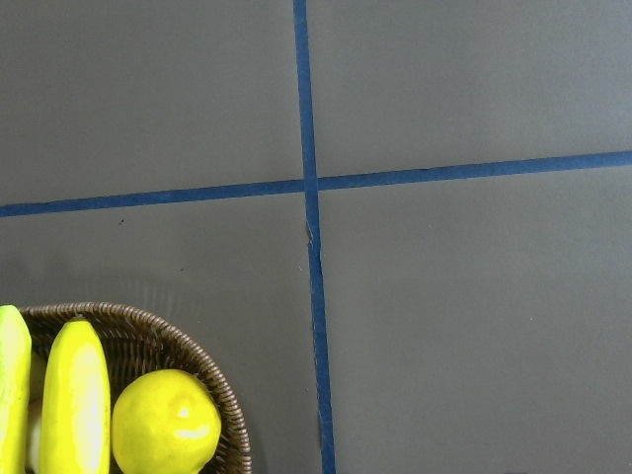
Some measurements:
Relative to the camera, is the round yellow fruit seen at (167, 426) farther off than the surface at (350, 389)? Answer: Nope.
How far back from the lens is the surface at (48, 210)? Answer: About 38.4 cm.
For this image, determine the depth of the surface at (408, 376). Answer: About 34.9 cm.
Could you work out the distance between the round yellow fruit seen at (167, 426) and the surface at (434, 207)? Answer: About 24.0 cm.
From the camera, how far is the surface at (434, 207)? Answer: About 34.8 cm.
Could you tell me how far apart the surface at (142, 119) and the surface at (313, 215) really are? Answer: About 16.2 cm.
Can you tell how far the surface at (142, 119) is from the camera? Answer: About 37.5 cm.
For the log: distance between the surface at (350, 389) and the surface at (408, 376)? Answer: About 4.6 cm.
